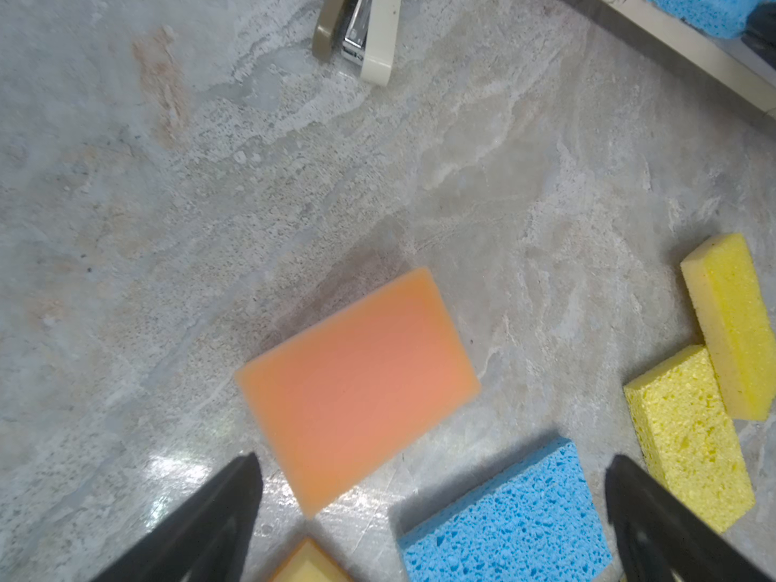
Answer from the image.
the green-backed yellow sponge at [688, 438] is the destination; in depth from the camera, the orange sponge at [349, 390] goes farther
Since the orange sponge at [349, 390] won't move, the green-backed yellow sponge at [688, 438] must go to the left in the image to meet it.
